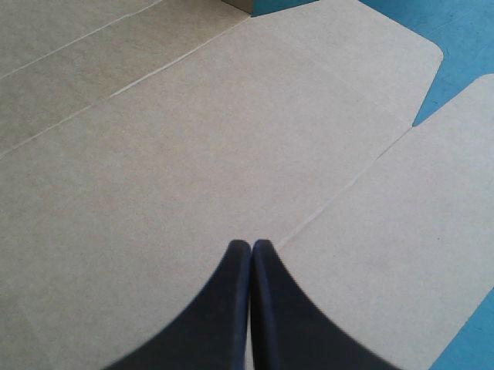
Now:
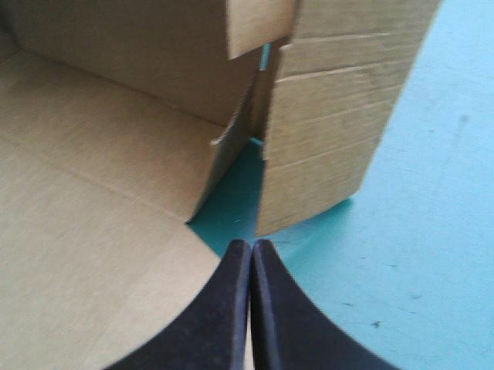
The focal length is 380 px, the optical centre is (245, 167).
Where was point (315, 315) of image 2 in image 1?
on the gripper
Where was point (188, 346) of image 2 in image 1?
on the gripper
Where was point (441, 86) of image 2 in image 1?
out of view
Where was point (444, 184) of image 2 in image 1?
out of view
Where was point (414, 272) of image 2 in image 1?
out of view
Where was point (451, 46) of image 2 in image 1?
out of view
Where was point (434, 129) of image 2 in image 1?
out of view
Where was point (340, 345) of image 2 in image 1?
on the gripper
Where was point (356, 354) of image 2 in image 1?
on the gripper
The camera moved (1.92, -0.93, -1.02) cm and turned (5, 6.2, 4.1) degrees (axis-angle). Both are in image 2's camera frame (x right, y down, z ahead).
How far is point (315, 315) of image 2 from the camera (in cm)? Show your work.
In image 1: it moves with the camera, so can't triangulate
Estimated depth: about 7.8 cm
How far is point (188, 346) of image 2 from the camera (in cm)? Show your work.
In image 1: it moves with the camera, so can't triangulate
Estimated depth: about 6.5 cm
